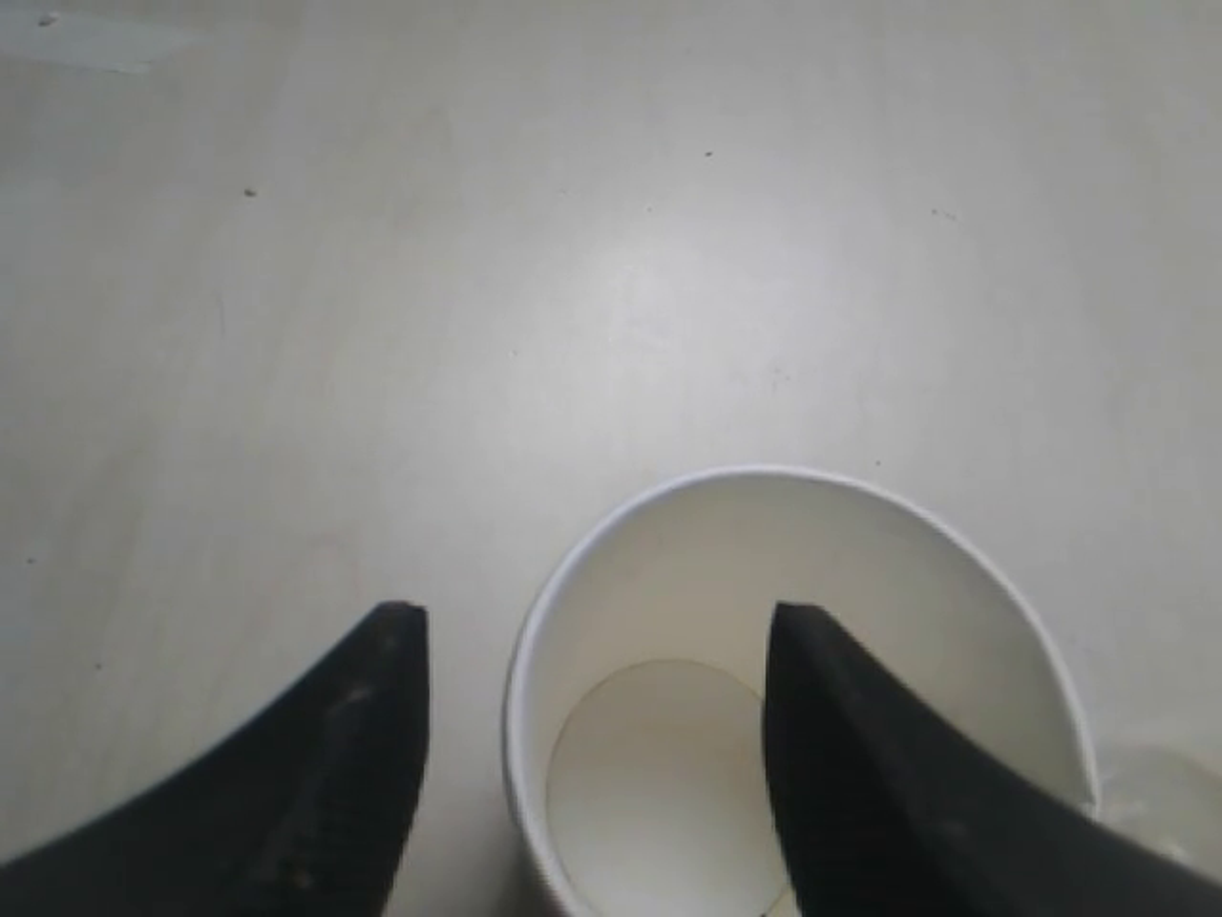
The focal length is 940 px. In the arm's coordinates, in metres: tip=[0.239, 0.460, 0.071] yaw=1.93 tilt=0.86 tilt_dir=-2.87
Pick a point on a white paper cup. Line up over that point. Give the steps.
White paper cup: at (659, 765)
Where the gripper would land: (556, 763)
Gap right in the picture ~ 0.021 m
Gap up in the picture ~ 0.000 m
Picture right, in the arm's axes = (cos(yaw), sin(yaw)) = (cos(1.93), sin(1.93)) = (-0.352, 0.936)
Picture up, in the arm's axes = (-sin(yaw), cos(yaw)) = (-0.936, -0.352)
Move = gap right * picture right + gap up * picture up = 0.021 * (-0.352, 0.936) + 0.000 * (-0.936, -0.352) = (-0.007, 0.020) m
Target = tip + move = (0.239, 0.460) + (-0.007, 0.020) = (0.232, 0.480) m
Length of the move = sqrt((-0.007)**2 + 0.020**2) = 0.021 m
Lined up already (within 0.02 m)? 0.021 >= 0.02, so no
